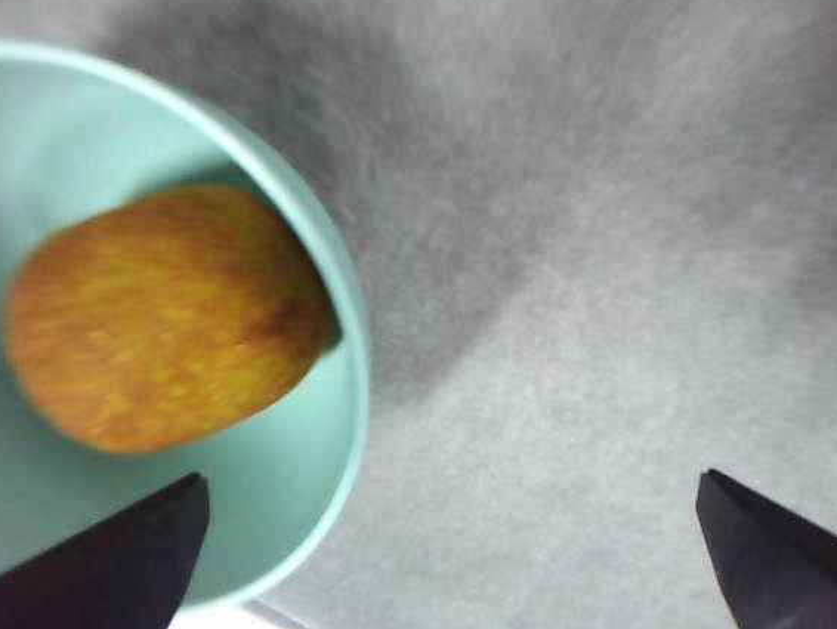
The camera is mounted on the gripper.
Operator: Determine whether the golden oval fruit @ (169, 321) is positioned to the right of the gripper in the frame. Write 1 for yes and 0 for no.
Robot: 0
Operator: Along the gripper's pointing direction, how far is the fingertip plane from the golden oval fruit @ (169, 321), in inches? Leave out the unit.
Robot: 0.9
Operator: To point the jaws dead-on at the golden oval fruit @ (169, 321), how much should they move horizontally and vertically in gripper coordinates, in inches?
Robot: left 2.3 and up 1.0
